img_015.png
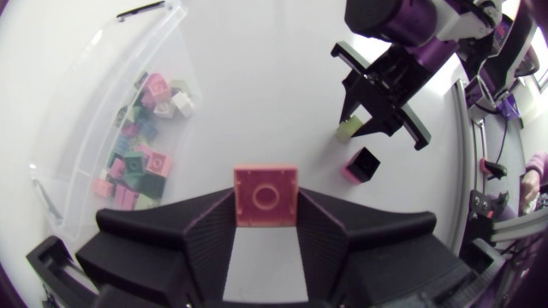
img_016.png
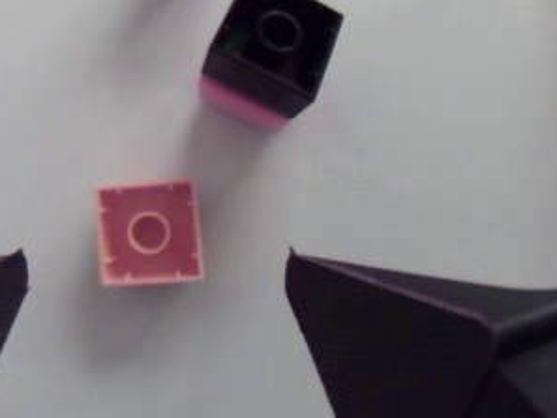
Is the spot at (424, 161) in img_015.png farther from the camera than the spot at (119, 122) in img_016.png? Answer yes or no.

Yes

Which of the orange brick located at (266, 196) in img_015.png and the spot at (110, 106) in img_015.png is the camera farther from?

The spot at (110, 106) in img_015.png

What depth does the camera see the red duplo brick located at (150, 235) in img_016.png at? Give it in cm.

13 centimetres

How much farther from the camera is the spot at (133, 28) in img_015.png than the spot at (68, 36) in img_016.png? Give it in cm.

7 centimetres

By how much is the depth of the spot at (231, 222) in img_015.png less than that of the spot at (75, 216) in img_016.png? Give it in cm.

6 centimetres

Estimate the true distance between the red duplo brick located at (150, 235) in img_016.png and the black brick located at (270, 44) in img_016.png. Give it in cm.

7 centimetres

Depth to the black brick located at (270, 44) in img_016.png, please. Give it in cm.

11 centimetres

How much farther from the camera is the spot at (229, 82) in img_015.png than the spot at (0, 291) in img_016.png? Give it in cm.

25 centimetres

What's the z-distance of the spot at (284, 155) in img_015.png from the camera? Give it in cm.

28 centimetres

